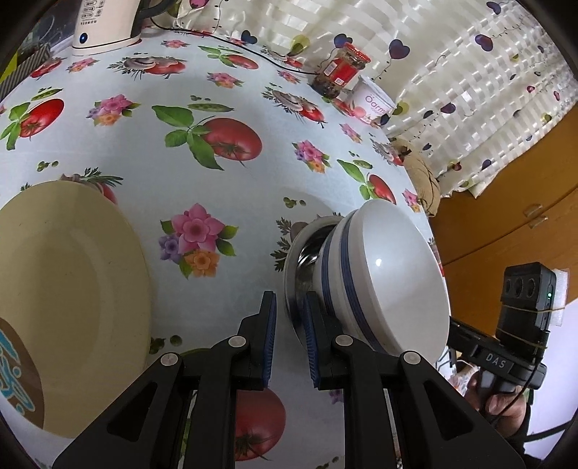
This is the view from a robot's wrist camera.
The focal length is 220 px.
Looking at the spot at (283, 54) and the spot at (231, 270), the one further back is the spot at (283, 54).
Checking the spot at (440, 186) against the spot at (422, 237), the one with less depth is the spot at (422, 237).
Depth comparison of the spot at (313, 318) and the spot at (265, 237): the farther is the spot at (265, 237).
The distance from the camera to the spot at (227, 91) is 0.239 m.
The distance of the spot at (265, 237) from the spot at (422, 237) is about 0.129 m.
